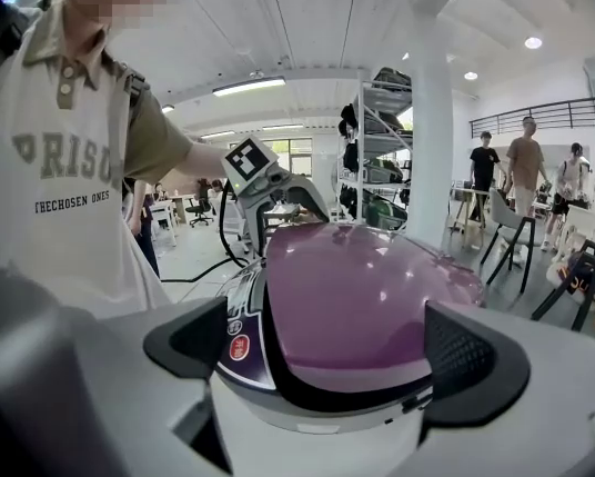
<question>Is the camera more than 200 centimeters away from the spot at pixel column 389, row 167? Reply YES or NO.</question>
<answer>NO</answer>
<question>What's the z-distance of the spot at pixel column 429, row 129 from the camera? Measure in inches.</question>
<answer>31.3 inches</answer>
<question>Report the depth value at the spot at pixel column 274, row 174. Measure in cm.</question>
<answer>25.4 centimeters</answer>
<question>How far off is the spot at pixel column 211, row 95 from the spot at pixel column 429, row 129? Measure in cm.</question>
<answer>352.3 centimeters</answer>
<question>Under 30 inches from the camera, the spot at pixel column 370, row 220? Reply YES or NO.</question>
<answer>NO</answer>
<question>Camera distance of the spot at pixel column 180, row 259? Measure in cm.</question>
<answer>246.7 centimeters</answer>
